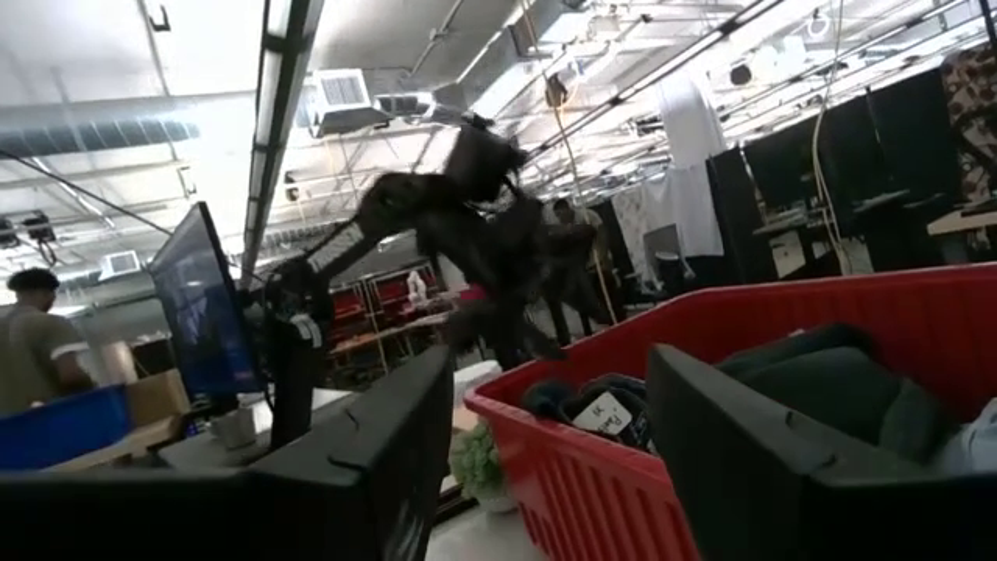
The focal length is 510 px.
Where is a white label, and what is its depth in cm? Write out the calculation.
Pixel: (603, 418)
Edge pixels: (588, 405), (617, 434)
Apparent span = √((617 - 588)² + (434 - 405)²) = 41 px
Real span ≈ 3.8 cm
Distance = focal length · real span / apparent span = 510 · 3.8 / 41 = 47.3 cm
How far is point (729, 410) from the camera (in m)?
0.076
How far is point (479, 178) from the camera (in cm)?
51.1
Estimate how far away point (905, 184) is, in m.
2.982
